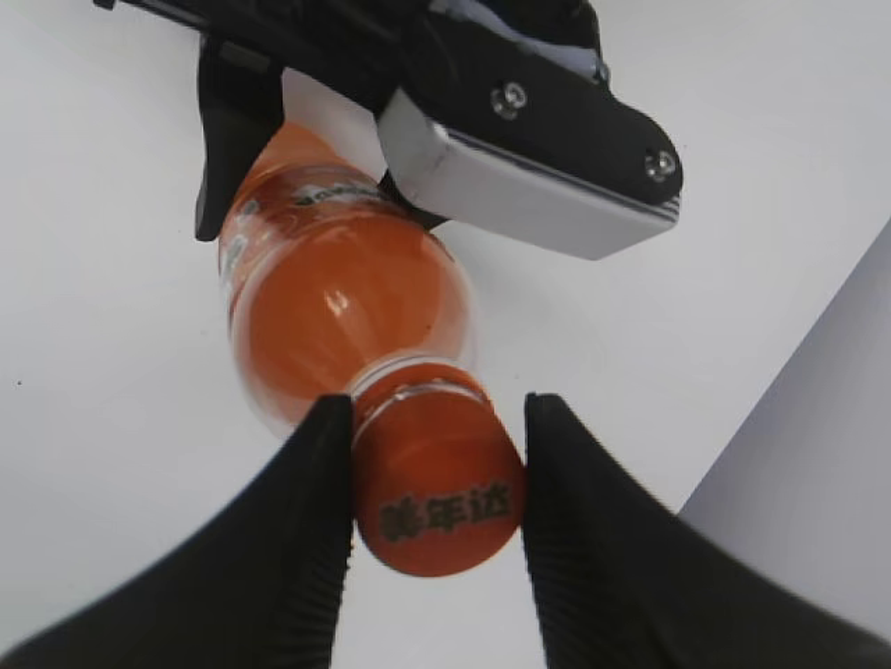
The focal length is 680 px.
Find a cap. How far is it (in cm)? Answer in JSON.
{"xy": [437, 466], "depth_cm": 10.7}
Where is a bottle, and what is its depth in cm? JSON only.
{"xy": [348, 300], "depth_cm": 15.2}
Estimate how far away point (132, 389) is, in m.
0.328
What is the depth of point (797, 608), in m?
0.064
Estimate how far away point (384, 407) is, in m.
0.114
